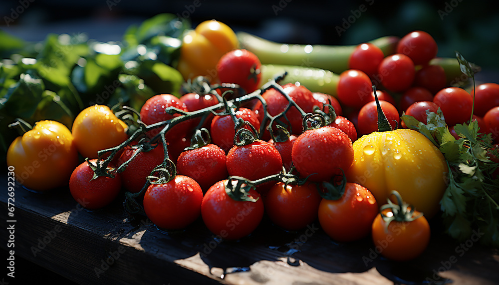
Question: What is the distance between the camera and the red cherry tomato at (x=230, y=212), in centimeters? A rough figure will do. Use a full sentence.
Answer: The depth of the red cherry tomato at (x=230, y=212) is 31 centimeters.

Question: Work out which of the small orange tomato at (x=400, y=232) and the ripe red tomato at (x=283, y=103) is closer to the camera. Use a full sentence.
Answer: Of the small orange tomato at (x=400, y=232) and the ripe red tomato at (x=283, y=103), the lower depth value goes to the small orange tomato.

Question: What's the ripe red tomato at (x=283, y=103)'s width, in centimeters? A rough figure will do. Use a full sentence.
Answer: Measured across, the ripe red tomato at (x=283, y=103) comes to 6 centimeters.

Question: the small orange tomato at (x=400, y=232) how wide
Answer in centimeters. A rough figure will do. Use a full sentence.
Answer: From the image, the width of the small orange tomato at (x=400, y=232) is estimated at 4 centimeters.

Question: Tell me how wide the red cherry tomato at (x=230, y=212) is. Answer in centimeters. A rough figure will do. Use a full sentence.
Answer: The estimated width of the red cherry tomato at (x=230, y=212) is 4 centimeters.

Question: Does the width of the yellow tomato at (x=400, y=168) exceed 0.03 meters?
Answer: Yes.

